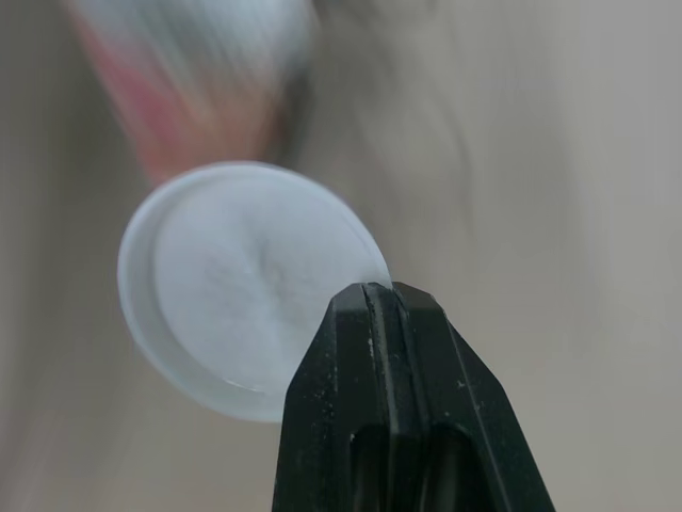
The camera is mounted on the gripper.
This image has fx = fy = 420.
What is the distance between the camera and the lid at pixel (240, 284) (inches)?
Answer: It's 4.5 inches away.
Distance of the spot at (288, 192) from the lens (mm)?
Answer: 108 millimetres from the camera.
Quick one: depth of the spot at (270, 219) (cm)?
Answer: It's about 11.0 centimetres away.
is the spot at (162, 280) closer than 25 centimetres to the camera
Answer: Yes.
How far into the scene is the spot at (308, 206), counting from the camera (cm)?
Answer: It's about 10.8 centimetres away.
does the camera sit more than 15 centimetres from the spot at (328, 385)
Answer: No.
